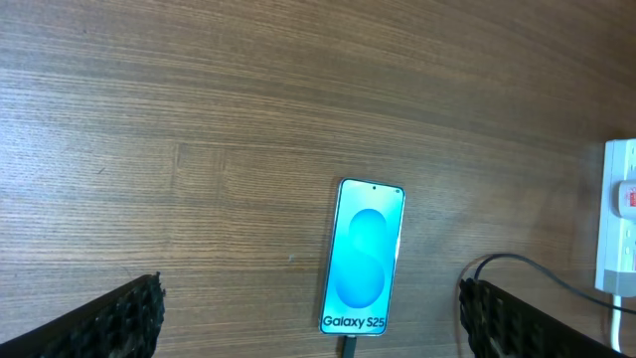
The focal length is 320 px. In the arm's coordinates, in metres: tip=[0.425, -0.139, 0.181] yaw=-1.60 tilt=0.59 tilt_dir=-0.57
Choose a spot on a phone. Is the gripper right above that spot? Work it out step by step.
Phone: pixel (370, 203)
Where the gripper would land: (244, 226)
Error right in the picture ≈ 0.116 m
Error up in the picture ≈ 0.019 m
Picture right, in the arm's axes = (cos(yaw), sin(yaw)) = (cos(-1.60), sin(-1.60)) = (-0.029, -1.000)
Picture up, in the arm's axes = (-sin(yaw), cos(yaw)) = (1.000, -0.029)
Move = error right × picture right + error up × picture up = 0.116 × (-0.029, -1.000) + 0.019 × (1.000, -0.029) = (0.016, -0.117) m
New position = tip + move = (0.425, -0.139) + (0.016, -0.117) = (0.441, -0.256) m
Length of the move = √(0.016² + (-0.117)²) = 0.118 m
Lined up (within 0.02 m)? 0.118 ≥ 0.02, so no
